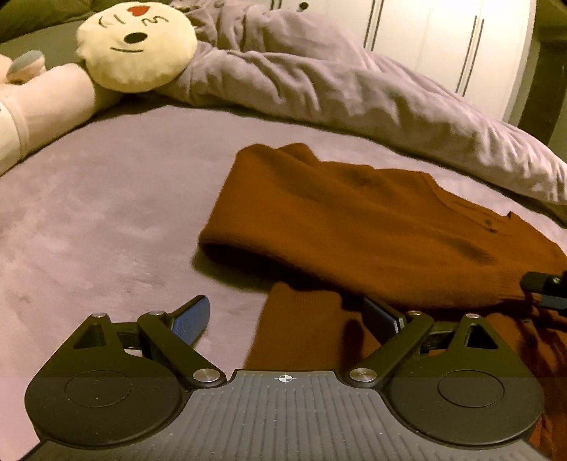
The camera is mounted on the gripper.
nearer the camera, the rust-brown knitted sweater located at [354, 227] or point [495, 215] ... The rust-brown knitted sweater located at [354, 227]
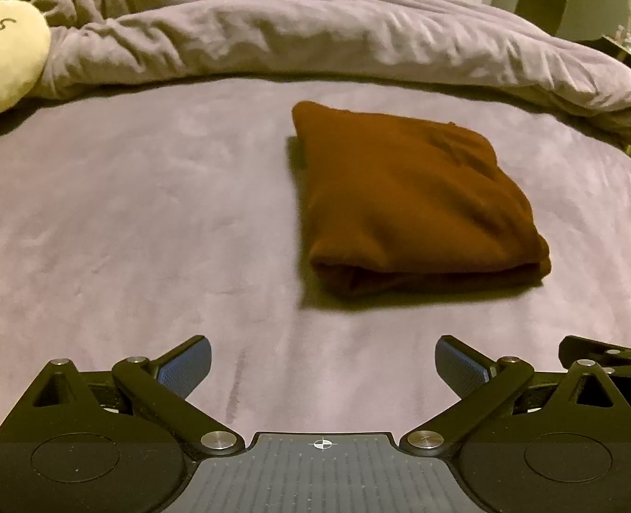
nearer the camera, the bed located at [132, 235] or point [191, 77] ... The bed located at [132, 235]
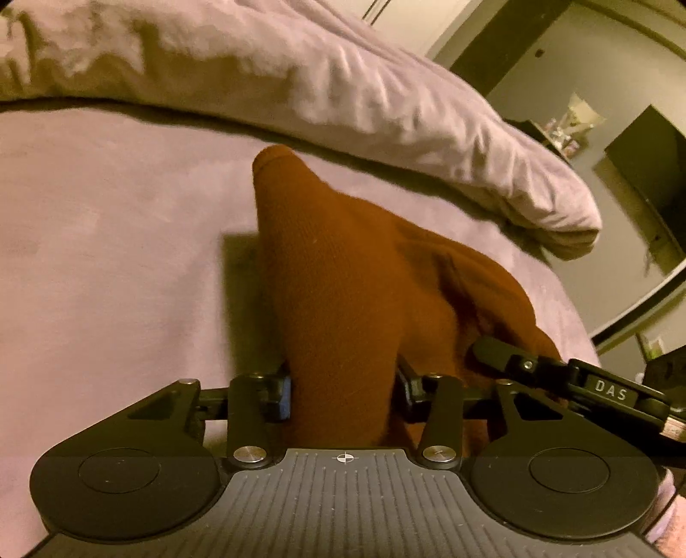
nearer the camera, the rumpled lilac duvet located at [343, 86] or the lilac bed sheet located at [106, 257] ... The lilac bed sheet
